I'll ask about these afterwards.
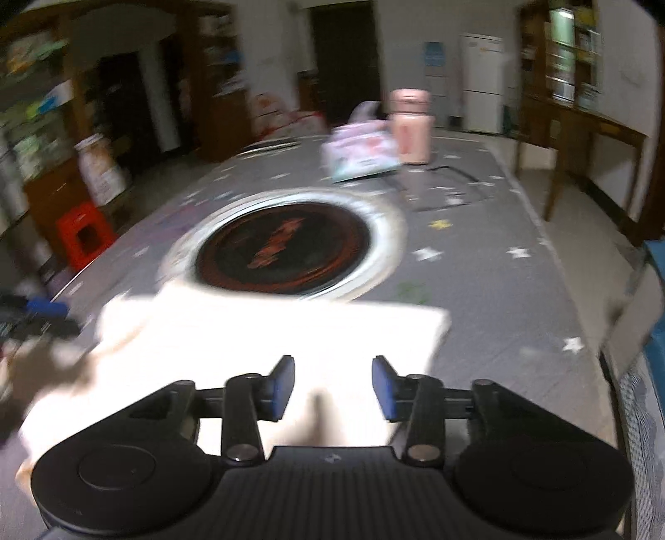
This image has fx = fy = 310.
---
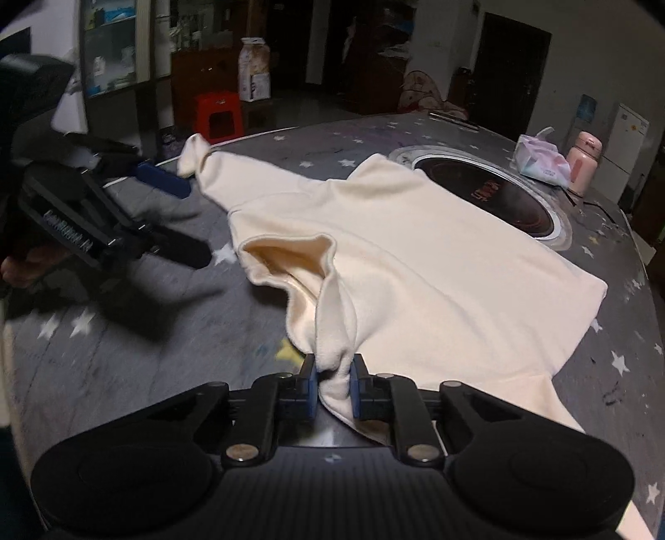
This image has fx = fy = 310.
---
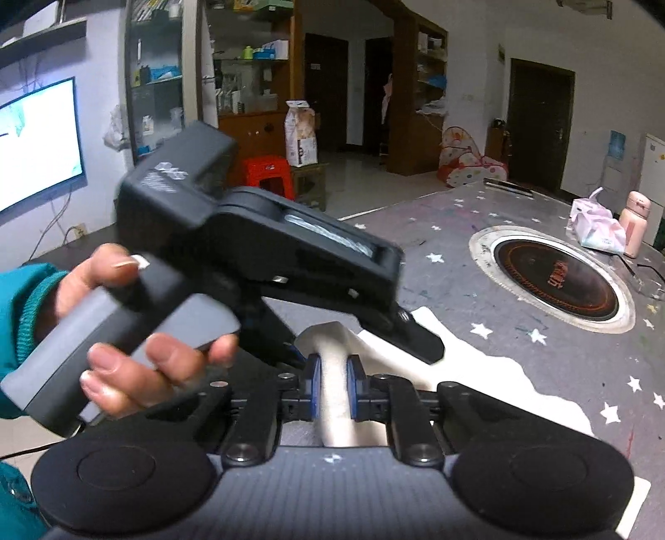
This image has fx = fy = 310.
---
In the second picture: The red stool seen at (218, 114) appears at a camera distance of 65 inches.
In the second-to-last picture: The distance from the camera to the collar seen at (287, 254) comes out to 7 inches.
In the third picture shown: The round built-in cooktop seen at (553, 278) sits 15 inches from the camera.
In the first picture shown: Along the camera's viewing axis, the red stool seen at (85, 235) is 58 inches out.
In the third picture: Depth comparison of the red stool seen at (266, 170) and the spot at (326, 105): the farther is the spot at (326, 105).
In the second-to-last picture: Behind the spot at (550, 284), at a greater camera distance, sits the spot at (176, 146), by 51 inches.
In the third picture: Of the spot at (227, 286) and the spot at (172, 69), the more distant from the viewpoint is the spot at (172, 69).
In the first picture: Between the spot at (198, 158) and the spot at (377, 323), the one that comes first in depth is the spot at (377, 323).
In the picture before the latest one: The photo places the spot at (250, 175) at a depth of 12 inches.
